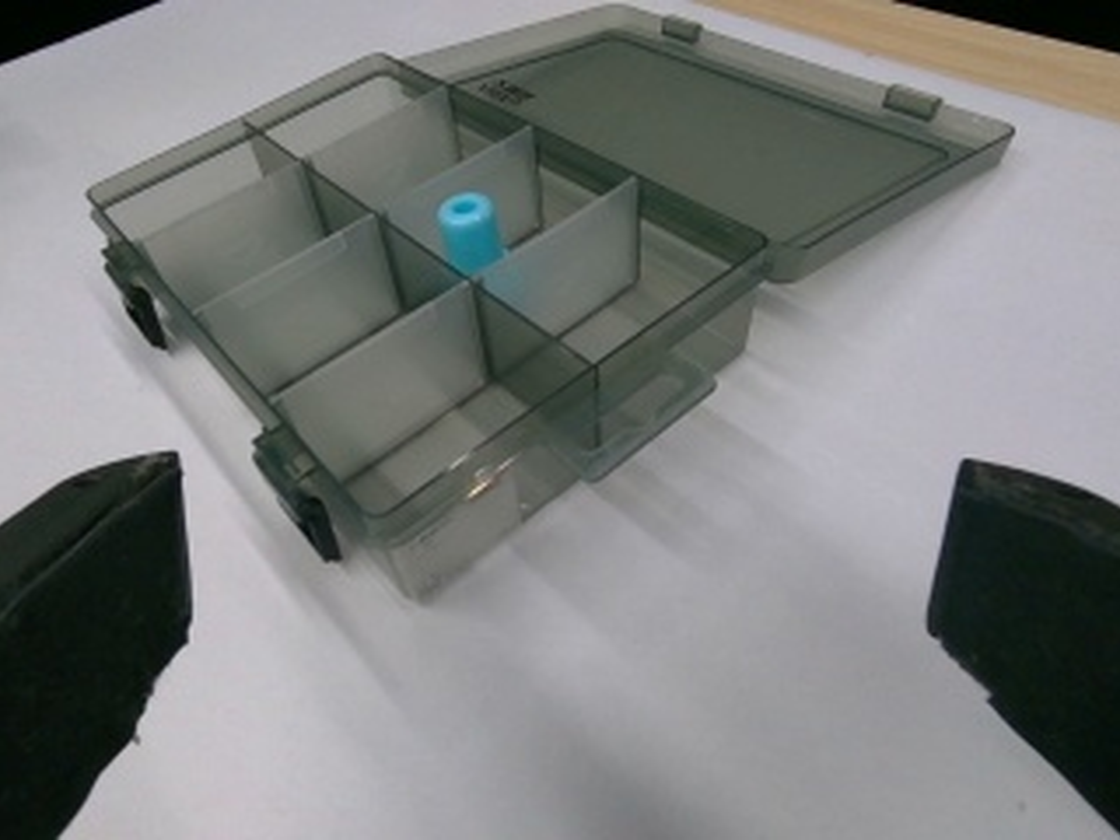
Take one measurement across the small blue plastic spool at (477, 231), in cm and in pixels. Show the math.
True size ≈ 1.7 cm
Endpoints: (442, 240), (497, 226)
Apparent size = √((497 - 442)² + (240 - 226)²) = 57 px
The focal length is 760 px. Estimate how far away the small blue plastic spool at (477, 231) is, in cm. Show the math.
Depth = focal length · true size / apparent size = 760 · 1.7 / 57 = 22.7 cm
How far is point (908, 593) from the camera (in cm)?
17.6
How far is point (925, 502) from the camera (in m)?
0.190
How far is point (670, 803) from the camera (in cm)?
15.4
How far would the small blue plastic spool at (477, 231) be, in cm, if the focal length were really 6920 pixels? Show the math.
Depth = focal length · true size / apparent size = 6920 · 1.7 / 57 = 206.4 cm
